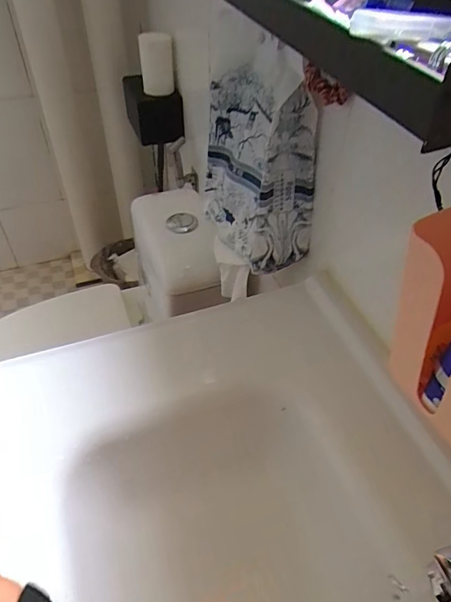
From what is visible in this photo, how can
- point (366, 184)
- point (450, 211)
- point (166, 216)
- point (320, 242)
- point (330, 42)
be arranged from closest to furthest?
point (450, 211), point (330, 42), point (366, 184), point (320, 242), point (166, 216)

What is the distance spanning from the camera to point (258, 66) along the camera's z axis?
2.037 ft

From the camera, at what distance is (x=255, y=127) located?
2.045 ft

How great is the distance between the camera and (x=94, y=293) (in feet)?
3.823

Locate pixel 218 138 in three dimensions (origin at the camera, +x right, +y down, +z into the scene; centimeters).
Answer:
(-1.2, -26.2, 69.7)

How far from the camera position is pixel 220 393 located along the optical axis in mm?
535

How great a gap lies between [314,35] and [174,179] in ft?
2.451

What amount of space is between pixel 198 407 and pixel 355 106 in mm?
404

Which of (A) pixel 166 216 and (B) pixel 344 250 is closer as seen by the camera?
(B) pixel 344 250

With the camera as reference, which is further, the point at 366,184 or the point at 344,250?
the point at 344,250

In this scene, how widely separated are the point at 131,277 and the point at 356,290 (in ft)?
2.936

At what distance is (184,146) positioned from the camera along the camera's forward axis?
1.142 metres

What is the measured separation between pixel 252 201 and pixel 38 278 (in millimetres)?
1368

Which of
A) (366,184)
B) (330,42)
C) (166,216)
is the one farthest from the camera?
(166,216)

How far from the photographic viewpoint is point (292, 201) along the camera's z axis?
641 millimetres

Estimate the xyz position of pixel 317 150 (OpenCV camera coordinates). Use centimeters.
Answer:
(12.4, -20.2, 57.8)

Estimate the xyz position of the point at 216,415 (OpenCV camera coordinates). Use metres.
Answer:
(-0.011, 0.139, 0.525)

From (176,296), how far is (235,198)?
25.9 cm

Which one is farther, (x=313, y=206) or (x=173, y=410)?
(x=313, y=206)

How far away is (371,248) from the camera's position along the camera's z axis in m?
0.666

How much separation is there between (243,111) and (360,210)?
0.235 m

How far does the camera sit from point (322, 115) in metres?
0.540

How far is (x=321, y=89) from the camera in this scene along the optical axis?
511mm
